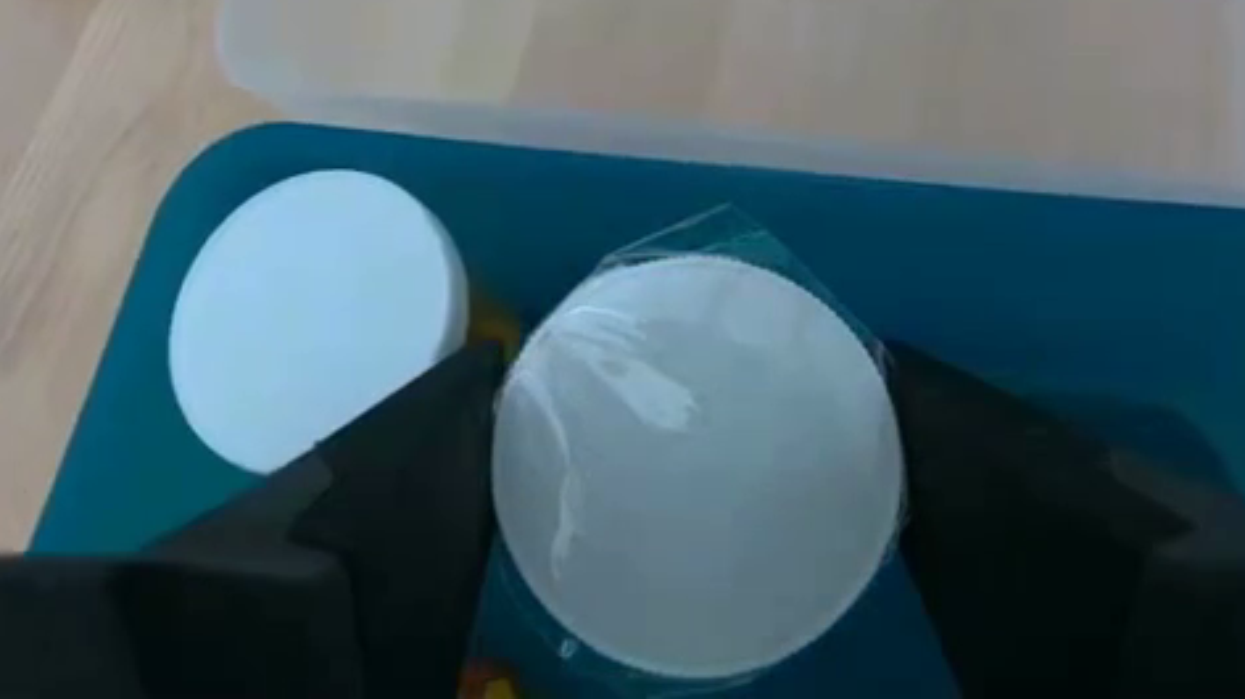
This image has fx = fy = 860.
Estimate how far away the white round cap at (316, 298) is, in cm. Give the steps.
True span ~ 4.4 cm
Opposite edges: (177, 392), (436, 219)
Span in the image = sqrt((436 - 177)**2 + (392 - 219)**2) = 311 px
Depth = focal length * true span / span in the image = 860 * 4.4 / 311 = 12.2 cm
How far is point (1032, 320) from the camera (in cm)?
13.4
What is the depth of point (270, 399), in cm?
11.6
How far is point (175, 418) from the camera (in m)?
0.135
